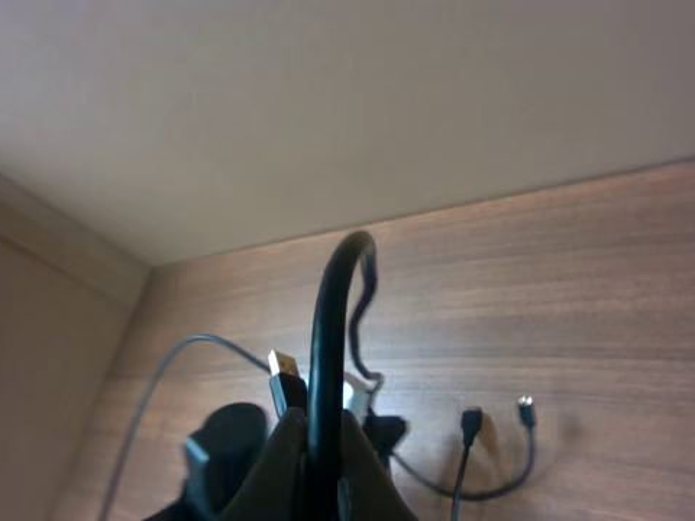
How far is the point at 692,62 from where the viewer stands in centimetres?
45.0

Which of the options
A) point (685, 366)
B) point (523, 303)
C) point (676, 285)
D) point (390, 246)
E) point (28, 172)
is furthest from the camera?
point (28, 172)

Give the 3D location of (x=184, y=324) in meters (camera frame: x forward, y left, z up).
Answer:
(0.926, 0.328, -0.129)

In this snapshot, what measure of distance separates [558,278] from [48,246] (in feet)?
3.059

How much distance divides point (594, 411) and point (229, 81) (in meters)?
0.538

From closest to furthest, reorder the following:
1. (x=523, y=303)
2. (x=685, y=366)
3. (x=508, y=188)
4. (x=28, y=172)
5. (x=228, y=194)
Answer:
(x=685, y=366)
(x=523, y=303)
(x=508, y=188)
(x=228, y=194)
(x=28, y=172)

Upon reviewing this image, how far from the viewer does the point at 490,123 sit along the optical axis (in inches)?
21.75

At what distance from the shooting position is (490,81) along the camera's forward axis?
0.503 metres

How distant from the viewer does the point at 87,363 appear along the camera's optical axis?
3.146 feet

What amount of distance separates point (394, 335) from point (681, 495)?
13.17 inches

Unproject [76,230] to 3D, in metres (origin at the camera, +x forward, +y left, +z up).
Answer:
(0.972, 0.584, 0.064)

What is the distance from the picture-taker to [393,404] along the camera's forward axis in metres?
0.592

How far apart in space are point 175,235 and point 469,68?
26.63 inches

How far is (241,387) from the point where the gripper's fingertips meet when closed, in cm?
69.7

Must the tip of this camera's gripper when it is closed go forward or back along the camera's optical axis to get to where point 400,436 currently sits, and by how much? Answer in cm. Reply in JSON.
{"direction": "forward", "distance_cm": 39.6}

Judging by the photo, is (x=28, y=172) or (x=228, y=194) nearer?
(x=228, y=194)

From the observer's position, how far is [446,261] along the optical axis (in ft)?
2.154

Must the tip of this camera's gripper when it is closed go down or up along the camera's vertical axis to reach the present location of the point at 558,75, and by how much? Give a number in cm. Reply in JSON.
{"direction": "up", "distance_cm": 22.1}

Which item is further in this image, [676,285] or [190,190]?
[190,190]

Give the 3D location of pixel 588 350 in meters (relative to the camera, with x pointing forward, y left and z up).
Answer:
(0.503, -0.251, -0.095)

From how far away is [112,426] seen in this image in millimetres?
889

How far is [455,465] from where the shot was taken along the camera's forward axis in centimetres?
51.6

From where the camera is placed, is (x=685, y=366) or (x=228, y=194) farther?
(x=228, y=194)

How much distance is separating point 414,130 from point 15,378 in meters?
0.848

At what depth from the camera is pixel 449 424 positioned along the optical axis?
54.2 cm

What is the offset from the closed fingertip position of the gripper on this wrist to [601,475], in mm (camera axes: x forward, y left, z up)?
(349, -240, -164)

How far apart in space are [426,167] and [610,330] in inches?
11.52
